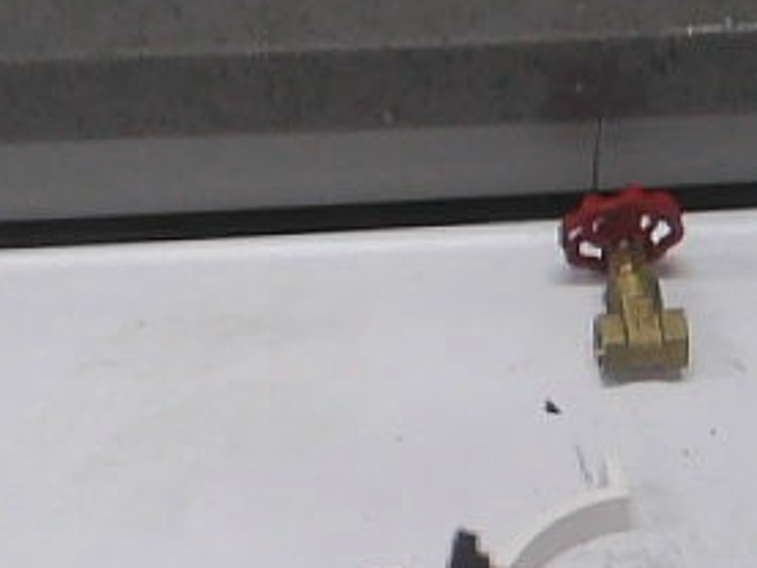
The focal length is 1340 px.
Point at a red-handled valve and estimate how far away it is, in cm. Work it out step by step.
Location: (643, 217)
Edges: (560, 237), (681, 217)
Size in the image = sqrt((681 - 560)^2 + (237 - 217)^2) = 123 px
Physical size ≈ 4.9 cm
Depth = focal length * physical size / size in the image = 1340 * 4.9 / 123 = 53.4 cm
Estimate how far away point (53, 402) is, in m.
0.518
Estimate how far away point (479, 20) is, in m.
0.533
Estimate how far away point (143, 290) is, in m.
0.562
